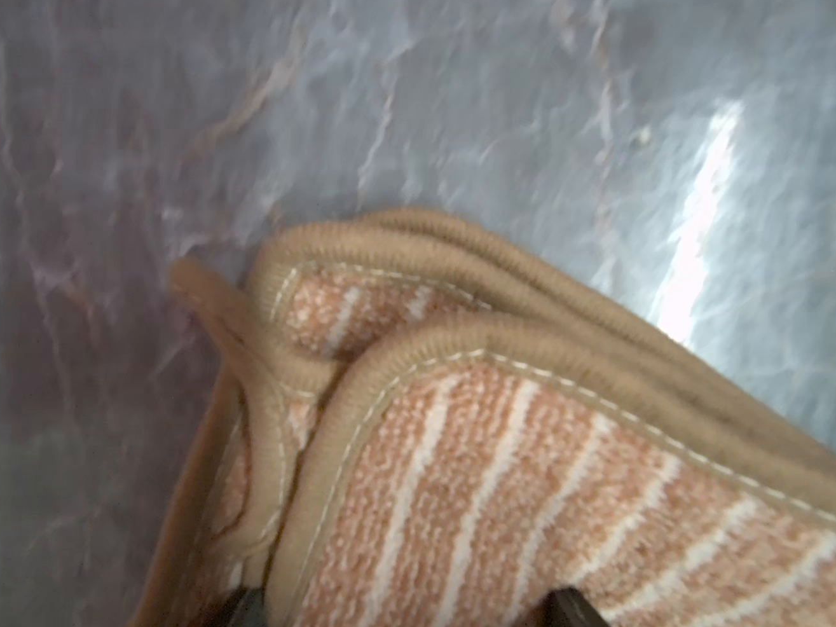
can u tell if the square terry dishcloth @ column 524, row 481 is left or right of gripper Right
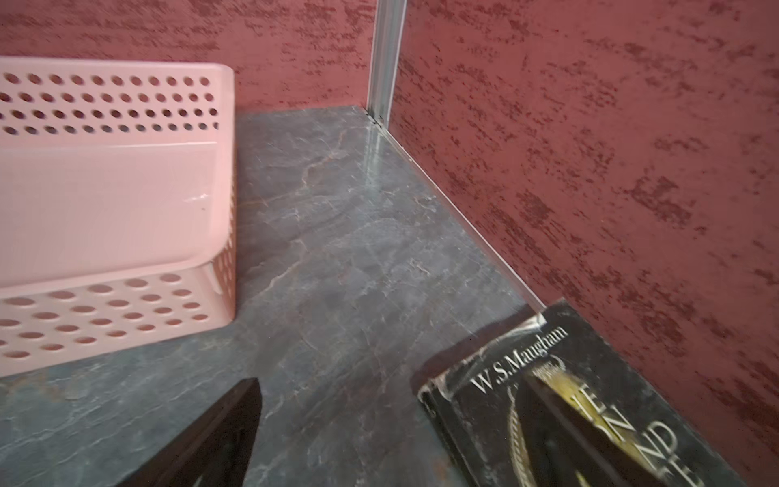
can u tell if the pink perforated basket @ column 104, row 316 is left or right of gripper Left
